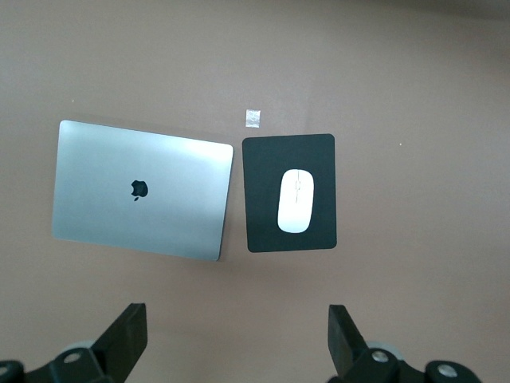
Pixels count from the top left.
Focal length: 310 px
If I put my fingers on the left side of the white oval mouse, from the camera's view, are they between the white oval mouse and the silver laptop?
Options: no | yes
yes
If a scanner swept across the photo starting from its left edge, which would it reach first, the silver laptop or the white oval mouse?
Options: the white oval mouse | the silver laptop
the silver laptop
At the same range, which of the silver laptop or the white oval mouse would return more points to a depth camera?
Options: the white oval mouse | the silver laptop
the silver laptop
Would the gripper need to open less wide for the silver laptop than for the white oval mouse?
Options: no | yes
no
